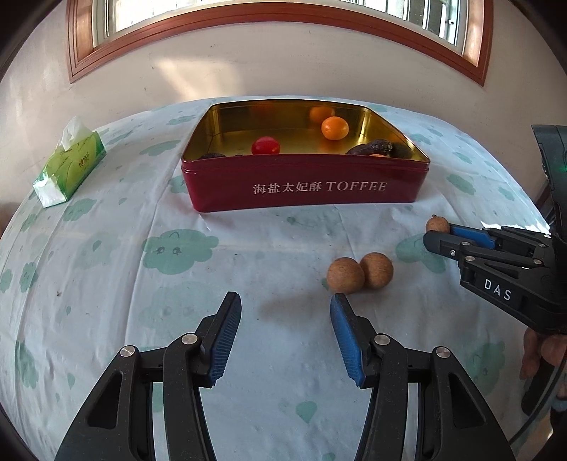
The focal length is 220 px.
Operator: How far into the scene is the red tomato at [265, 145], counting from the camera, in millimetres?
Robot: Approx. 219 millimetres
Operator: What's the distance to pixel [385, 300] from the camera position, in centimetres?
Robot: Approx. 14 centimetres
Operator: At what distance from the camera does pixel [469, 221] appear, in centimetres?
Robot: Approx. 19 centimetres
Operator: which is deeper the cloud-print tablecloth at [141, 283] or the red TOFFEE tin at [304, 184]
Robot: The red TOFFEE tin
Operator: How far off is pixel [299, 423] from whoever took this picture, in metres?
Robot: Approx. 0.09 metres
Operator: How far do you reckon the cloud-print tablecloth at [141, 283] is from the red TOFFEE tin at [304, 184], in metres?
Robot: Approx. 0.15 metres
